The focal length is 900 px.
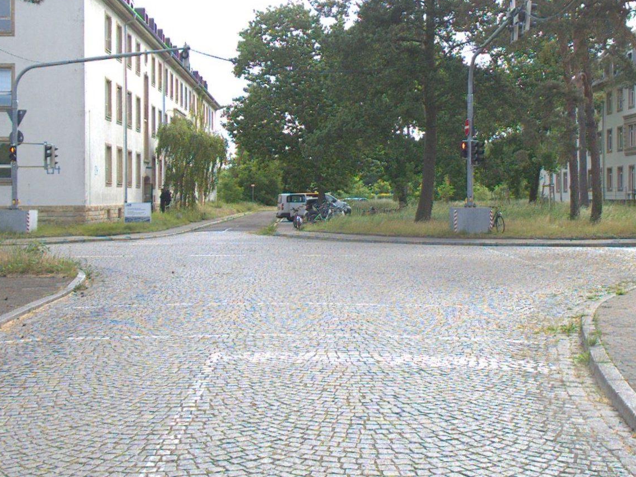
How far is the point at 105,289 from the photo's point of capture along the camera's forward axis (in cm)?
1601

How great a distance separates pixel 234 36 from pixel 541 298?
44881 millimetres

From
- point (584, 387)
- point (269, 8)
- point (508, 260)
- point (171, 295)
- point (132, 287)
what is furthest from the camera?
point (269, 8)

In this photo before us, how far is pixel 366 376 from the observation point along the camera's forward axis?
25.9 feet

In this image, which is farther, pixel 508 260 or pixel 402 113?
pixel 402 113

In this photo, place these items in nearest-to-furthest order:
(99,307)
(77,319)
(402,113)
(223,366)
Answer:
(223,366)
(77,319)
(99,307)
(402,113)

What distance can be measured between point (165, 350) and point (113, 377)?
4.76ft

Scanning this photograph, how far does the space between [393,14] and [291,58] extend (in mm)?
17990

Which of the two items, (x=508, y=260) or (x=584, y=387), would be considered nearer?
(x=584, y=387)

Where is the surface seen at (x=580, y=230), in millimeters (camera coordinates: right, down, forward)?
(9703, -284, 33293)

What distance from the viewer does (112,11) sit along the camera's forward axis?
50567 millimetres

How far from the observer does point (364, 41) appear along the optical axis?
127 feet

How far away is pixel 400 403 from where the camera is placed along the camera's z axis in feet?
22.8

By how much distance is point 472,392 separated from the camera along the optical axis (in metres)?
7.45

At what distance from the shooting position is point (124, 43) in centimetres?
5408

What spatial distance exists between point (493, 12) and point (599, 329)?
25.7 m

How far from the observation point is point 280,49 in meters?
53.1

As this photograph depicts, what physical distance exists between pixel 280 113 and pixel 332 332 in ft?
139

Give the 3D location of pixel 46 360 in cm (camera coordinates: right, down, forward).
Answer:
(-269, 115, 906)

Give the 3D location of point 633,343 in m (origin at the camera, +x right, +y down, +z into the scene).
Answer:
(3.24, 1.03, 9.28)

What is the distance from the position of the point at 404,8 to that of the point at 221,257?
18205mm

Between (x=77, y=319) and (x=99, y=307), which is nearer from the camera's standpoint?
(x=77, y=319)

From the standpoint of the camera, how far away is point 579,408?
23.0 ft
